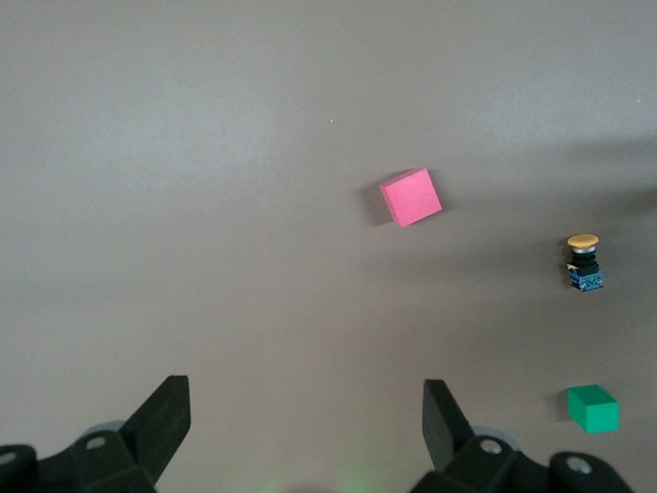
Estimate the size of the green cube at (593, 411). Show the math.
Real size ≈ 7.2 cm
Endpoints: (593, 385), (593, 432)
Size in the image = 432 − 385 = 47 px
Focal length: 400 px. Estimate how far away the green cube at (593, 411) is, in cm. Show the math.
Depth = focal length × real size / size in the image = 400 × 7.2 / 47 = 61.3 cm
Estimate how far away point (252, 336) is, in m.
0.631
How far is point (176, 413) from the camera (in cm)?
13.8
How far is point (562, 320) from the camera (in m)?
0.628
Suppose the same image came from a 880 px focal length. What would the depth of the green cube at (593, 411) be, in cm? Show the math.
Depth = focal length × real size / size in the image = 880 × 7.2 / 47 = 134.8 cm
